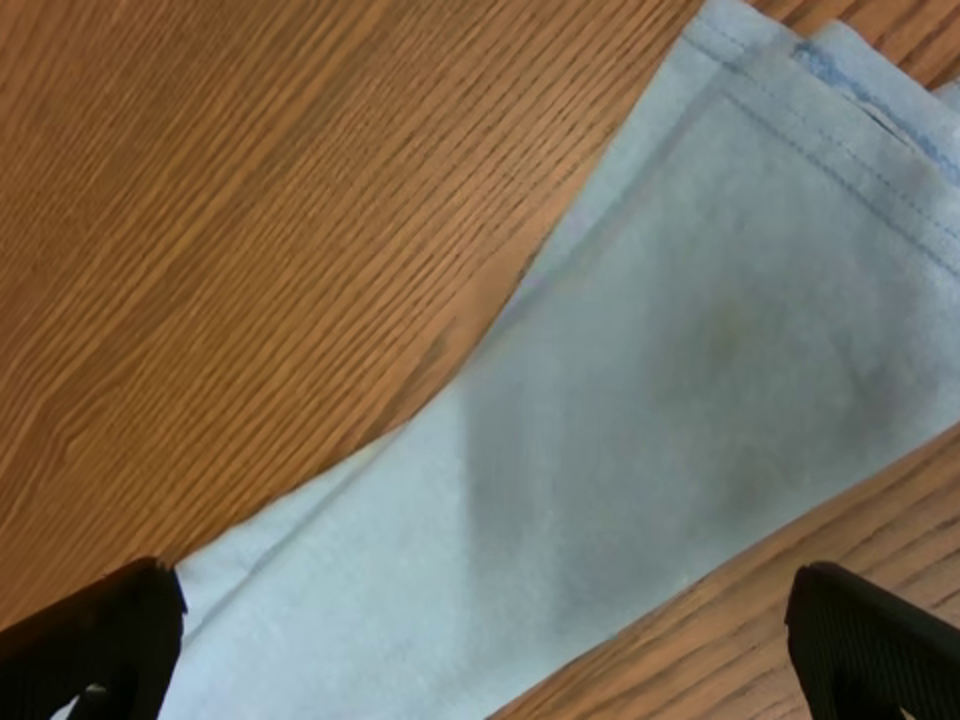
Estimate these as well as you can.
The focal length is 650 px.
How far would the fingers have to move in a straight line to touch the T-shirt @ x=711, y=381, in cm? The distance from the fingertips to the T-shirt @ x=711, y=381 is 12.7 cm.
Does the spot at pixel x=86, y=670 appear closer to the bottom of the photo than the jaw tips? Yes.
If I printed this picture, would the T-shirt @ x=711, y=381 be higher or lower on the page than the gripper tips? The T-shirt @ x=711, y=381 is higher in the picture.
